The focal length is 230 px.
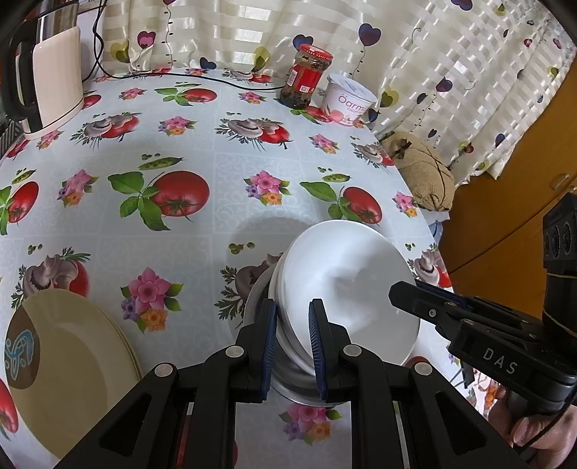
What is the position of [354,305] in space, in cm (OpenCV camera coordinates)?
(5.1, 5.5, 17.2)

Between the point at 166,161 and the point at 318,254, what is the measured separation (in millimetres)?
221

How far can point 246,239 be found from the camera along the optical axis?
233mm

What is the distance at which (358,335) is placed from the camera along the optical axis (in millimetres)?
162

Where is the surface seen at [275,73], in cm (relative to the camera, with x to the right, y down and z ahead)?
(-3.1, -39.7, 47.8)

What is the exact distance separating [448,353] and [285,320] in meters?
0.286

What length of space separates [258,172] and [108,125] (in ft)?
0.850

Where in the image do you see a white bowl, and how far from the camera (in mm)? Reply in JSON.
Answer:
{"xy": [349, 288], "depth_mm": 174}

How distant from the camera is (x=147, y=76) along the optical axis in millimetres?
359

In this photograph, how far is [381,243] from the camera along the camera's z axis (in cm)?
16.9

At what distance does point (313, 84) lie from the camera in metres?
0.381

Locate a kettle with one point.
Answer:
(52, 76)

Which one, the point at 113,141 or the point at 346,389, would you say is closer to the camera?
the point at 346,389

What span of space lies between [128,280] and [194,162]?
16.2cm

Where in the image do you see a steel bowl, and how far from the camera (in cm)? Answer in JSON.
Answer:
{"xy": [292, 386], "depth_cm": 14.2}

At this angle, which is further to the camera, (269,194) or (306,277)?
(269,194)

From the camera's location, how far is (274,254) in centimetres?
23.4

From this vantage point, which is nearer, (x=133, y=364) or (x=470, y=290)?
(x=133, y=364)

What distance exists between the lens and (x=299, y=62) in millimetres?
346

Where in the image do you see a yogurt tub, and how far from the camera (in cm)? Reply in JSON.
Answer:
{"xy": [349, 100], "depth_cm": 40.1}

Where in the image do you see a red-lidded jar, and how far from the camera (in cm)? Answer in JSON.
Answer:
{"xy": [304, 77], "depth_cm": 36.4}

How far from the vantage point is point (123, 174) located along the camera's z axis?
8.68 inches
